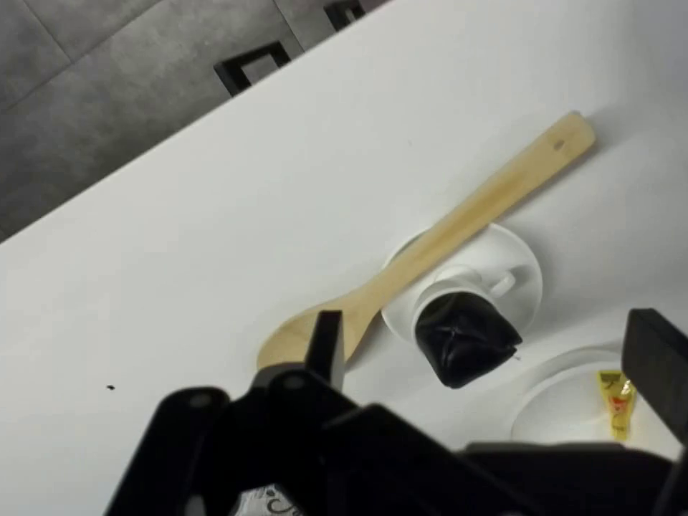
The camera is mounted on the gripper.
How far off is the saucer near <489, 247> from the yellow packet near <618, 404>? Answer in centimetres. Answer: Around 17 centimetres
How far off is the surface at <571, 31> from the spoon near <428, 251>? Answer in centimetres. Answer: Around 16 centimetres
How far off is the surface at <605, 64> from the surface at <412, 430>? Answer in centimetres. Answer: Around 31 centimetres
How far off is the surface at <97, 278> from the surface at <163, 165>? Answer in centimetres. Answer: Around 12 centimetres
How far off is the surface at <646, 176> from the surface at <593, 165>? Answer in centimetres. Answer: Around 4 centimetres
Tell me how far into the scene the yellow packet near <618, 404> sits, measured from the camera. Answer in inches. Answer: Around 16 inches
